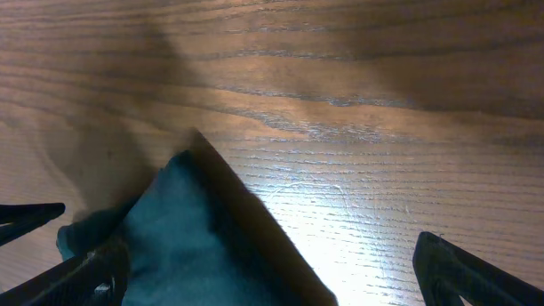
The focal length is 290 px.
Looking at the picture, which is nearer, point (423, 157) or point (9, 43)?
point (423, 157)

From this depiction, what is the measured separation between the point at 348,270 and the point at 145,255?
14.0 cm

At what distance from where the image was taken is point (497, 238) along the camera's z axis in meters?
0.15

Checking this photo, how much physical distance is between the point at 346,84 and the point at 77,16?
0.714 ft

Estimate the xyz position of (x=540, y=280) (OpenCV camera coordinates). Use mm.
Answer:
(136, 65, 147)

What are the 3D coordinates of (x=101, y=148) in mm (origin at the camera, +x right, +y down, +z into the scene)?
(-139, -4, 233)

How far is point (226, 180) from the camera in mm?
199

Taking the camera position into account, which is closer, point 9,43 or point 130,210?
point 130,210

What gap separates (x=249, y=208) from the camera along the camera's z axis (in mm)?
195

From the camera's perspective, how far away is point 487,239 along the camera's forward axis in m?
0.15

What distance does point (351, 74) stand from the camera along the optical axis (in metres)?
0.17

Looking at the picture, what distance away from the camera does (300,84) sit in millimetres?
175

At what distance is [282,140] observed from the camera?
0.599 feet

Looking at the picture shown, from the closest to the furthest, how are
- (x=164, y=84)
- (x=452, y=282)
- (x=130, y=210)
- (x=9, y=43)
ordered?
(x=452, y=282) → (x=164, y=84) → (x=130, y=210) → (x=9, y=43)

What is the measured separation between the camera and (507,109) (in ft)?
0.47

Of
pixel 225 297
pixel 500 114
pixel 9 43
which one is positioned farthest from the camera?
pixel 9 43

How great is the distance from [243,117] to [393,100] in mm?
91

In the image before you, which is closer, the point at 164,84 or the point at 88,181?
the point at 164,84

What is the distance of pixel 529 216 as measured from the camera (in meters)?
0.14

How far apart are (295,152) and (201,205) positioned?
0.07 meters

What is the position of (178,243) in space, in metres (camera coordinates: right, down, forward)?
(-0.063, 0.061, 0.193)

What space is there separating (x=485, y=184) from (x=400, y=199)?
0.04 m
